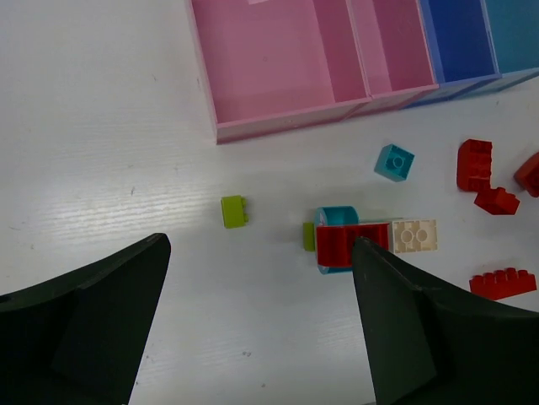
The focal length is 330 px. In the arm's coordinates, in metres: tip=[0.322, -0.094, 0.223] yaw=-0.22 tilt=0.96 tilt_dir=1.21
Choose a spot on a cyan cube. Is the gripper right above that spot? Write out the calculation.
Cyan cube: pixel (393, 164)
Going straight down, the gripper lands at: (227, 234)
Offset right in the picture ~ 0.184 m
Offset up in the picture ~ 0.079 m
Picture right, in the arm's axes = (cos(yaw), sin(yaw)) = (cos(-0.22), sin(-0.22)) = (0.976, -0.218)
Picture up, in the arm's axes = (-sin(yaw), cos(yaw)) = (0.218, 0.976)
Move = offset right * picture right + offset up * picture up = 0.184 * (0.976, -0.218) + 0.079 * (0.218, 0.976) = (0.197, 0.037) m
Target = tip + move = (0.322, -0.094) + (0.197, 0.037) = (0.519, -0.057) m
Distance to move = sqrt(0.197**2 + 0.037**2) = 0.200 m
Lined up (within 0.02 m)? 0.200 >= 0.02, so no
